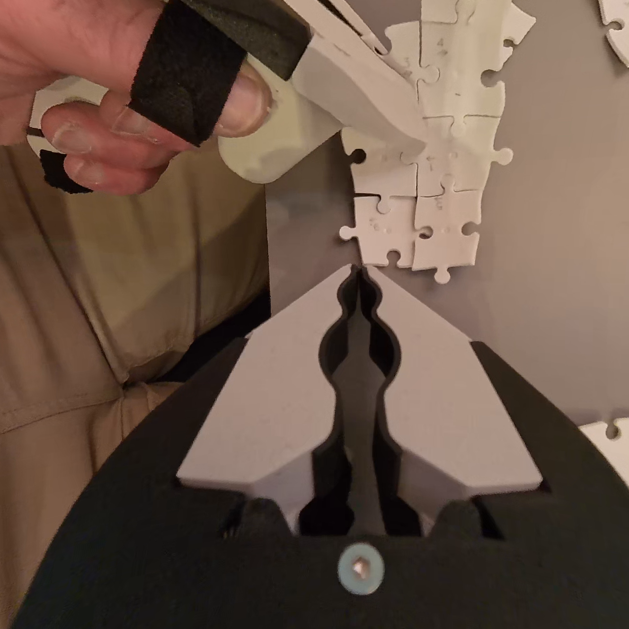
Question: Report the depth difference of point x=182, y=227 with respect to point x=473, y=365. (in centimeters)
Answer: 16.5 cm

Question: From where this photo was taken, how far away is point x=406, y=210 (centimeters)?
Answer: 14.8 cm

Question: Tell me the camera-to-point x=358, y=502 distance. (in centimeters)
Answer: 14.6 cm

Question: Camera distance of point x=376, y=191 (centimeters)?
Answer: 14.8 cm

